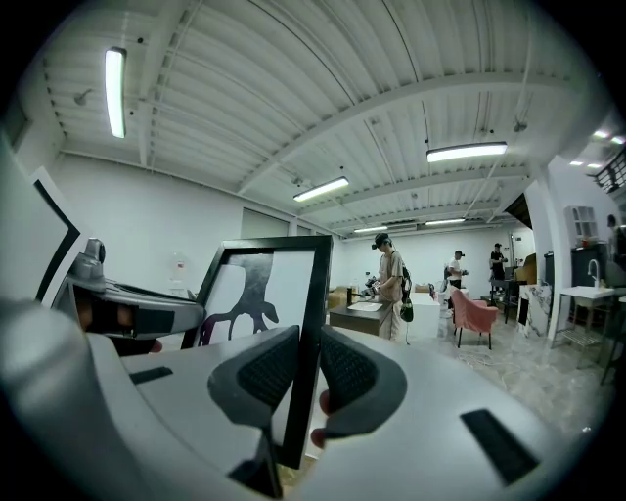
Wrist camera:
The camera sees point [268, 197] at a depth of 3.272 m.
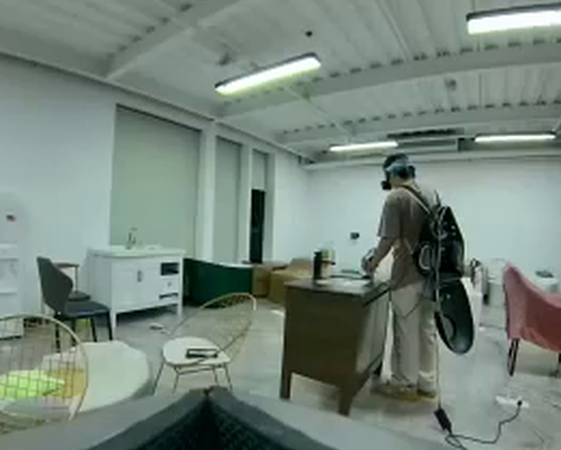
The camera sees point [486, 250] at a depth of 5.178 m.
